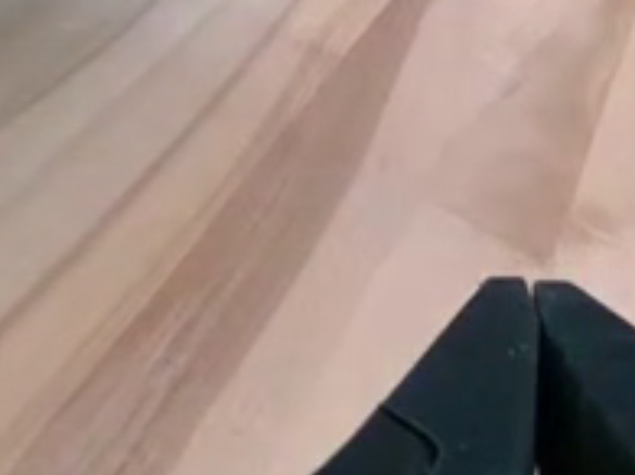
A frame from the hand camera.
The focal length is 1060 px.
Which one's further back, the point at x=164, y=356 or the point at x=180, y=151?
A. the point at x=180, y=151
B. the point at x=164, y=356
A
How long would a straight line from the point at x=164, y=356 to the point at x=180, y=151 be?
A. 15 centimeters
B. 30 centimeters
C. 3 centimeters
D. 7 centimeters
D
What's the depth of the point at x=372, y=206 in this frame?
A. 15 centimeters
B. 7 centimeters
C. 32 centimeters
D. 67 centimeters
C
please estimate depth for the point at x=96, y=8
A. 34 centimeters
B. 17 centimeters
A
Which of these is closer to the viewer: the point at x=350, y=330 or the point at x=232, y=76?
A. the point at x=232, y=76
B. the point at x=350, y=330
B
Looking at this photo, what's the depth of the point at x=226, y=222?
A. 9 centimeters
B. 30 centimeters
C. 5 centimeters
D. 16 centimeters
B
